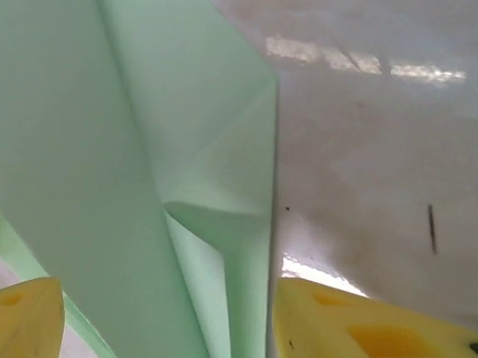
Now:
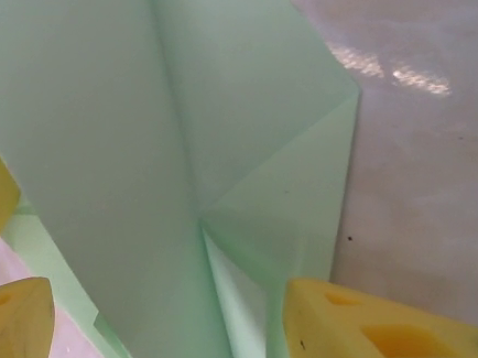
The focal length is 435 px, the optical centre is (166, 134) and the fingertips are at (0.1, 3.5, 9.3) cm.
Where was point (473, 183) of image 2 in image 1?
[374, 143]
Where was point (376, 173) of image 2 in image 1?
[297, 146]
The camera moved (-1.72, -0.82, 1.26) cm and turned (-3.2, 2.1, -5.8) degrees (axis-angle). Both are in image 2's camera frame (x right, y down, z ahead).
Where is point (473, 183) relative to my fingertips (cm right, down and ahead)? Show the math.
In image 1: (374, 143)
Lens distortion: small
Corrected for the turn = (374, 143) rotated by (3.2, -2.1, 5.8) degrees = (354, 139)
Parallax in x = 354 - 473 = -119 px
Pixels from centre = 354 - 166 = 188 px
Depth = (focal length * move right - pixels from centre * move ahead) / parallax = (435 * (-1.72) - 188 * 1.26) / (-119) = (-748.2 - 236.88) / (-119) = -985.08 / (-119) = 8.3 cm
Right of the camera = (x - centre x) * depth / focal length = (473 - 166) * 8.3 / 435 = 5.9 cm
Down from the camera = (y - centre y) * depth / focal length = (183 - 134) * 8.3 / 435 = 0.9 cm
From the fingertips = (right, down, depth) - fingertips = (5.9, 0.9, 8.3) - (0.1, 3.5, 9.3) = (5.8, -2.6, -1.0) cm
Between the fingers? no
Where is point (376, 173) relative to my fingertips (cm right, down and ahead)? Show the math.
In image 1: (297, 146)
Lens distortion: small
Corrected for the turn = (297, 146) rotated by (3.2, -2.1, 5.8) degrees = (279, 134)
Parallax in x = 279 - 376 = -97 px
Pixels from centre = 279 - 166 = 113 px
Depth = (focal length * move right - pixels from centre * move ahead) / parallax = (435 * (-1.72) - 113 * 1.26) / (-97) = (-748.2 - 142.38) / (-97) = -890.58 / (-97) = 9.2 cm
Right of the camera = (x - centre x) * depth / focal length = (376 - 166) * 9.2 / 435 = 4.4 cm
Down from the camera = (y - centre y) * depth / focal length = (173 - 134) * 9.2 / 435 = 0.8 cm
From the fingertips = (right, down, depth) - fingertips = (4.4, 0.8, 9.2) - (0.1, 3.5, 9.3) = (4.3, -2.7, -0.1) cm
Between the fingers? no
